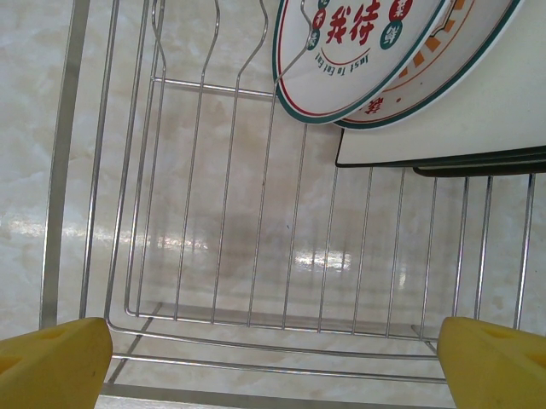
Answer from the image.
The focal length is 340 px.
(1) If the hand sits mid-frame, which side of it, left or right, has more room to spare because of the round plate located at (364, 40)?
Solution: left
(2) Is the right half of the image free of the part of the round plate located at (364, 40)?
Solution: no
